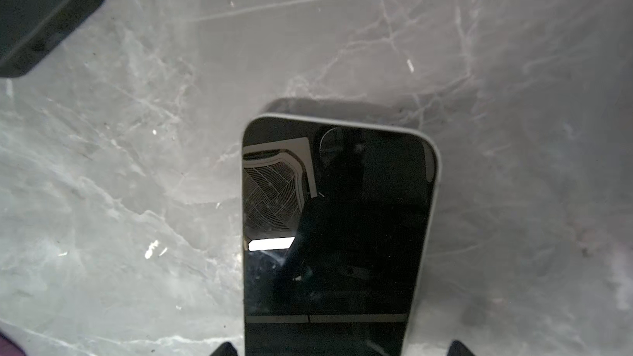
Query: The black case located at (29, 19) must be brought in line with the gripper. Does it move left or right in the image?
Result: Right.
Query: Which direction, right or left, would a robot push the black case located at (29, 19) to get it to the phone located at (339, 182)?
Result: Right.
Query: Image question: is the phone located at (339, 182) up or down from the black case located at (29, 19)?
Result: Down.
